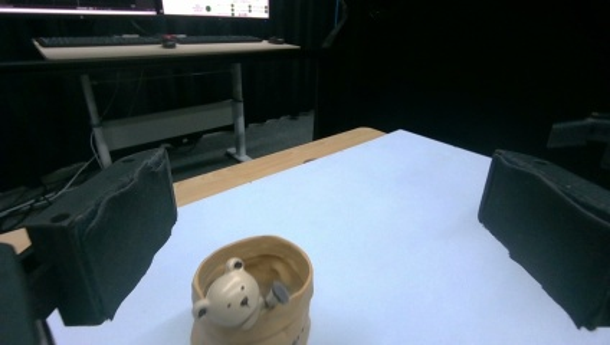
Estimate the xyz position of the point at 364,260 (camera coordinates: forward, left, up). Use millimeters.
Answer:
(324, -64, -93)

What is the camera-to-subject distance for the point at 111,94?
1.64m

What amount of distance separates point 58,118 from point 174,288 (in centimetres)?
178.0

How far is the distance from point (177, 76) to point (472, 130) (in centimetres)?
158.1

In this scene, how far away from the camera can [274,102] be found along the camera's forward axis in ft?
8.59

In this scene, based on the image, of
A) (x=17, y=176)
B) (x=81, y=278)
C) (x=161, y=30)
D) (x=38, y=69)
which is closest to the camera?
(x=81, y=278)

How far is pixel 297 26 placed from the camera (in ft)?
7.90

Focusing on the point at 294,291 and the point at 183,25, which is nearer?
the point at 294,291

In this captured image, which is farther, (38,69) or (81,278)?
(38,69)

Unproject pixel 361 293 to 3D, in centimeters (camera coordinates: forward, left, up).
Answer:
(28.6, -5.4, -11.3)

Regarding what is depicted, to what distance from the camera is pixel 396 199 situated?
438 millimetres

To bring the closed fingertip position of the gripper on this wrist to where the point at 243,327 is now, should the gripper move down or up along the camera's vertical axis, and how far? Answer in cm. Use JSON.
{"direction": "down", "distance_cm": 7.6}

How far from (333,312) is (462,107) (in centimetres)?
94.7

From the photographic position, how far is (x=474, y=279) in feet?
1.00

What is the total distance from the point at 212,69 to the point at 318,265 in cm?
185.3

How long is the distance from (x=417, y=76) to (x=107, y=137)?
4.856ft

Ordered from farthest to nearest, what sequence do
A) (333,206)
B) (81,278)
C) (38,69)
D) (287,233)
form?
(38,69) > (333,206) > (287,233) > (81,278)

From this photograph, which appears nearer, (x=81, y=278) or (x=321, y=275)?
(x=81, y=278)

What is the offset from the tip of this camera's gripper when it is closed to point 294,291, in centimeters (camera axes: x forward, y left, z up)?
(11.1, 1.7, -7.9)

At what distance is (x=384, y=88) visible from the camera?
4.271ft

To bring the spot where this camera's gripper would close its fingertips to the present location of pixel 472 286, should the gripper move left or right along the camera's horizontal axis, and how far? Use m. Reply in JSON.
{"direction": "right", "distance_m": 0.152}

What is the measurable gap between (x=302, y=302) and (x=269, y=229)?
0.18m

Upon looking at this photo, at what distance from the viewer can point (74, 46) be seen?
115.6cm

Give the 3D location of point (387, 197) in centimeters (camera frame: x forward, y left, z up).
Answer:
(44.0, -11.9, -3.7)

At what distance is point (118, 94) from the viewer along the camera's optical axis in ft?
5.45

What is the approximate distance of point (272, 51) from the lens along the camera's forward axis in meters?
1.32

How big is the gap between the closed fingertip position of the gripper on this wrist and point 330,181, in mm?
363
